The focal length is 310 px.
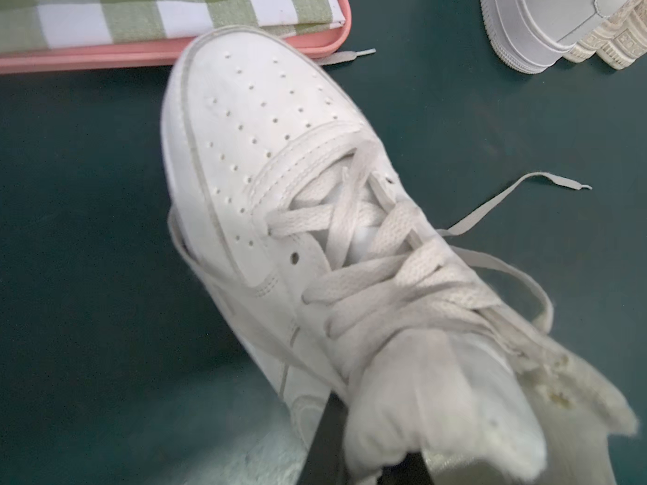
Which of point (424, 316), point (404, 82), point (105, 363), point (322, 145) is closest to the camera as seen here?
point (424, 316)

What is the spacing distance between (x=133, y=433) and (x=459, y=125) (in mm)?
259

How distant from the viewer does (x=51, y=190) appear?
15.6cm

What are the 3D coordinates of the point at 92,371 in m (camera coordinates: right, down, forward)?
(-0.096, 0.051, 0.150)

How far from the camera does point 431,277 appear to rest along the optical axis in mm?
92

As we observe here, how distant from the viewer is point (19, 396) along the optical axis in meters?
0.143

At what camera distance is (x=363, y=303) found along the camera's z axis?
92 mm

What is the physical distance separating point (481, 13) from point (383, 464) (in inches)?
13.14

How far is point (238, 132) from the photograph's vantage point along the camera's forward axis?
12.3cm

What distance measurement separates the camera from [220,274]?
4.78 inches

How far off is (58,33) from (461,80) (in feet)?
0.814

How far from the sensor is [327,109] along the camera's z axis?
126mm

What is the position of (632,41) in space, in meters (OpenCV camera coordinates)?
(0.318, -0.194, 0.272)

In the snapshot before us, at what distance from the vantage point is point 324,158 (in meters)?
0.117

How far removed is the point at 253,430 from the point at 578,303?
0.256m

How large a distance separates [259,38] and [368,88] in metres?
0.095

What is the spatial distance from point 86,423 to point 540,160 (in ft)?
1.092

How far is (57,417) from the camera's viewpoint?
144 mm

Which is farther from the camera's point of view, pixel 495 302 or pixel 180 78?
pixel 180 78

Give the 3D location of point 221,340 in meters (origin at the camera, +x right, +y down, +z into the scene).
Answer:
(-0.048, 0.044, 0.164)

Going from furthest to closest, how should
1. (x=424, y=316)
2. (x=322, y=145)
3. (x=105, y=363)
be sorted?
(x=105, y=363)
(x=322, y=145)
(x=424, y=316)

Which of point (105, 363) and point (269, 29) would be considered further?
point (269, 29)

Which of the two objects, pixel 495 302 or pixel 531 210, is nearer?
pixel 495 302
